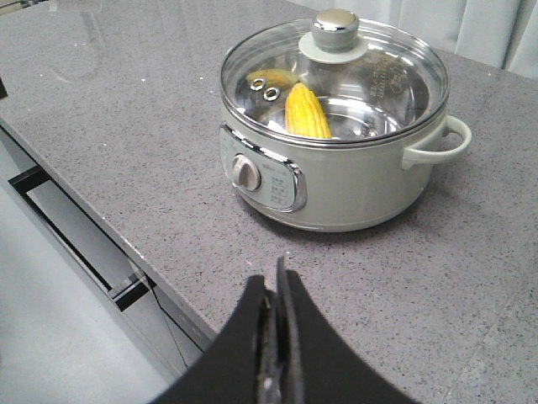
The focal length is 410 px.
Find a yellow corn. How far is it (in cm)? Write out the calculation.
Location: (305, 115)
Opposite edges: (285, 108), (323, 111)
Size in pixels = √((323 - 285)² + (111 - 108)²) = 38 px
Physical size ≈ 4.4 cm
Distance from the camera = focal length · physical size / size in pixels = 410 · 4.4 / 38 = 47.5 cm
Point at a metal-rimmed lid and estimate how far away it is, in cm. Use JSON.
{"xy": [382, 93], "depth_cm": 48.9}
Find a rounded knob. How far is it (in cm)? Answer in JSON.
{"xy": [245, 172], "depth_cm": 41.2}
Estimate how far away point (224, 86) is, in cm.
43.5
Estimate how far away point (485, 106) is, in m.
0.621
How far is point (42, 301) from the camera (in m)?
1.303
